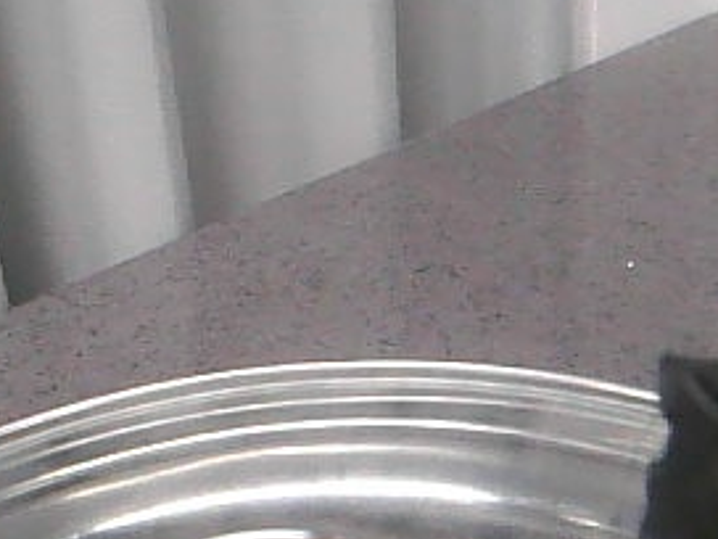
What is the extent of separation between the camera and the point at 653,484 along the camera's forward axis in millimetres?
118

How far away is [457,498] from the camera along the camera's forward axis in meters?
0.245

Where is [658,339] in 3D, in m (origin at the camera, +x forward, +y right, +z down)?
(0.490, 0.110, 0.025)

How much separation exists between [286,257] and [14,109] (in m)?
0.130

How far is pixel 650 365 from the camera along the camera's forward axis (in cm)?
47.6

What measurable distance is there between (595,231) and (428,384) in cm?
32.8

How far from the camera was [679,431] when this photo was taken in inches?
4.33

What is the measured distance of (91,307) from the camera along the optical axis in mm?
525

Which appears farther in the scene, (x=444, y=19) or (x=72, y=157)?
(x=444, y=19)

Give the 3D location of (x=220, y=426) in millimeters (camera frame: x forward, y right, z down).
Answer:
(243, -26, 29)

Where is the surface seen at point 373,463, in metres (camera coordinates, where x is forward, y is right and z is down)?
(0.243, 0.003, 0.035)

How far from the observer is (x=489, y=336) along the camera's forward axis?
1.627 feet

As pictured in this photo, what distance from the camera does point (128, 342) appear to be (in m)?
0.501

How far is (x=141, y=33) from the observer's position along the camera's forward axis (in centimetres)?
53.5

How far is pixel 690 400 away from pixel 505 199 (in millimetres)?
489

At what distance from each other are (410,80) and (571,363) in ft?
0.800

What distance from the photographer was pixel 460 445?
24.4 cm

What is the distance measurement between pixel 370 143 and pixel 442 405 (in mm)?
428
